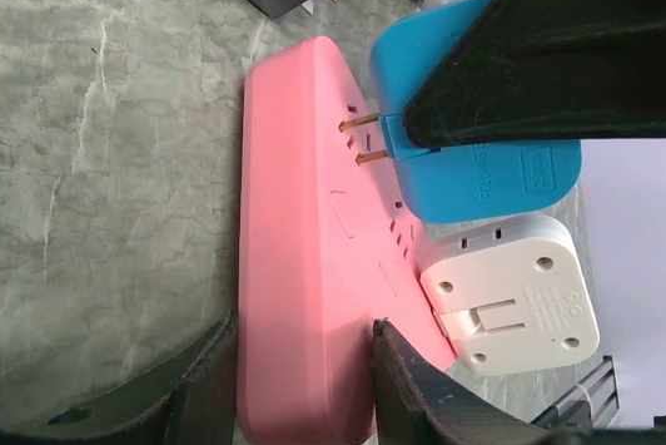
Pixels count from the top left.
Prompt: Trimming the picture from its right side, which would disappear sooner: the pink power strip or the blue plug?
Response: the blue plug

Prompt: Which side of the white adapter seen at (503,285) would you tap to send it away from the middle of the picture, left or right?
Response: left

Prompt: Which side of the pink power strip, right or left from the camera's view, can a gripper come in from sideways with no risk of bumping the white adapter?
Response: left

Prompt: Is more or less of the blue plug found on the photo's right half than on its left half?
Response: more

